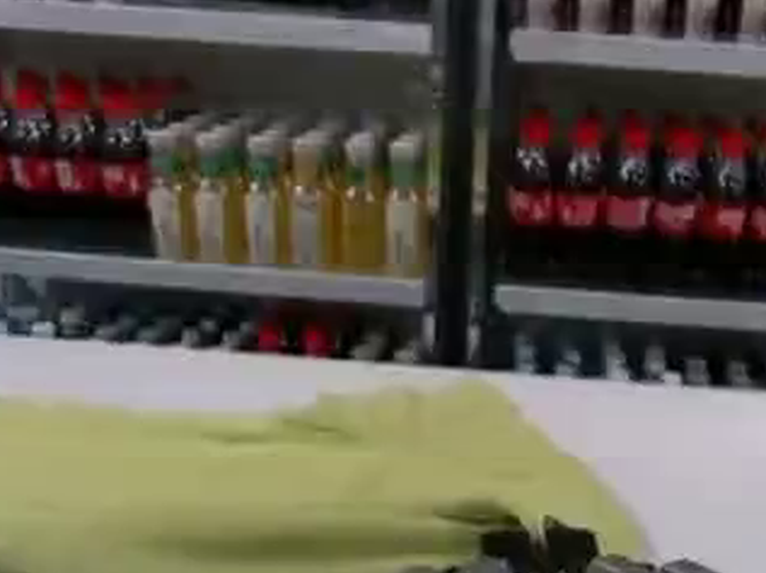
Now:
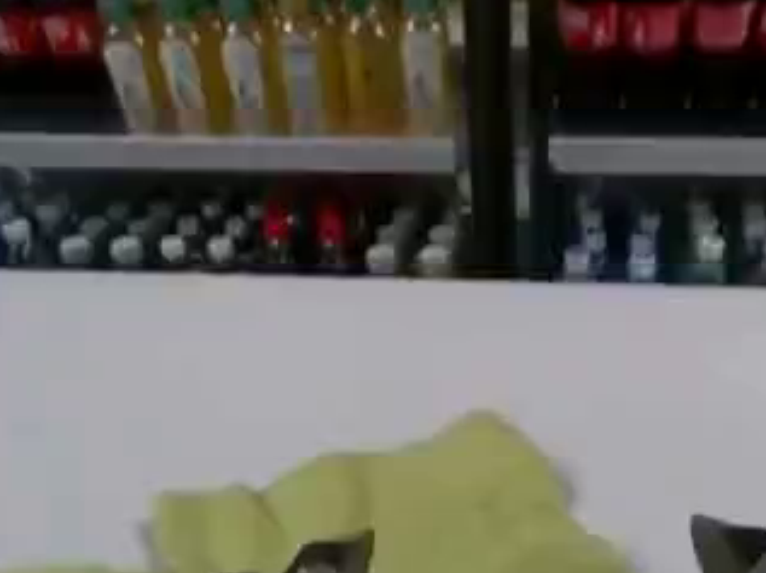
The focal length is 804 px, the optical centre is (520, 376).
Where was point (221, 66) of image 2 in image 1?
[242, 213]
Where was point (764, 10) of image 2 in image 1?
[658, 204]
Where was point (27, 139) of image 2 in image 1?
[70, 257]
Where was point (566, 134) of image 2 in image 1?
[509, 283]
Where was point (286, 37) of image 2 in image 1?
[296, 196]
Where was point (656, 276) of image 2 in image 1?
hidden
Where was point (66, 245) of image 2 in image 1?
hidden
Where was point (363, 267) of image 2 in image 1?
hidden
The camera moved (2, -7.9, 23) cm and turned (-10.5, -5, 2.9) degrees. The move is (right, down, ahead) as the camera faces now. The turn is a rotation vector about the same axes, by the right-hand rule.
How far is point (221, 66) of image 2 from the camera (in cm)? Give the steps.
Match in image 1: (242, 213)
Lens distortion: small
Without the rotation = (242, 213) rotated by (10.5, 5, -2.9) degrees = (294, 72)
Shift in x = 294 - 221 = 73 px
Pixels from centre = 294 - 520 = -226 px
Depth = (focal length * move right - pixels from centre * move ahead) / shift = (804 * 2 - (-226) * 23) / 73 = (1608 - (-5198)) / 73 = 6806 / 73 = 93.2 cm
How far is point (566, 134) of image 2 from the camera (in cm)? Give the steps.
Match in image 1: (509, 283)
Lens distortion: small
Without the rotation = (509, 283) rotated by (10.5, 5, -2.9) degrees = (572, 127)
Shift in y = 127 - 134 = -7 px, too small to triangulate
Depth ~ 89.4 cm
